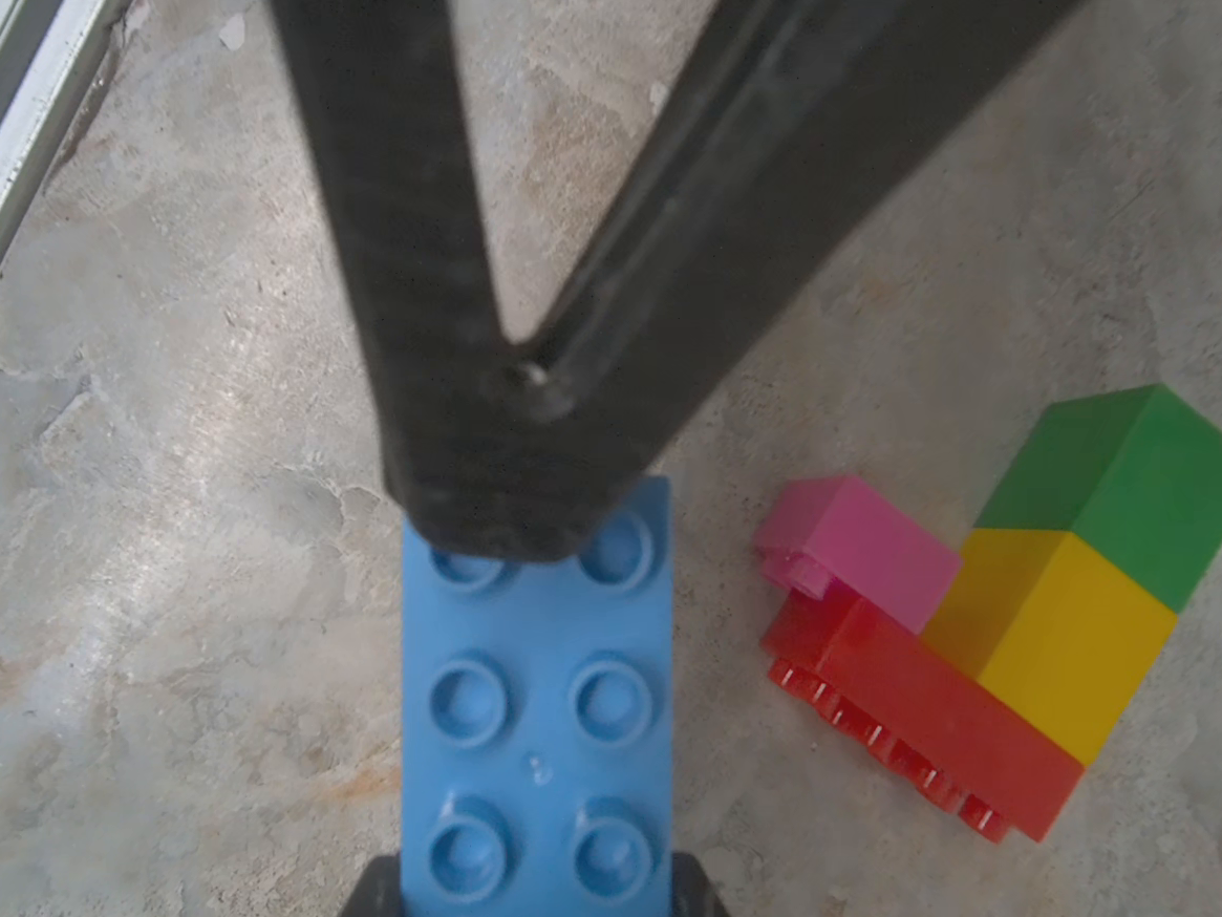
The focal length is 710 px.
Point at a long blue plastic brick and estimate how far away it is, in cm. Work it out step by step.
Pixel: (536, 743)
Edges: (403, 770), (672, 771)
Size in the image = sqrt((672 - 403)^2 + (771 - 770)^2) = 269 px
True size ≈ 3.3 cm
Depth = focal length * true size / size in the image = 710 * 3.3 / 269 = 8.7 cm
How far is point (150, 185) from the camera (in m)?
0.18
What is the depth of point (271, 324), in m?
0.18
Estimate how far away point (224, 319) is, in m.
0.18
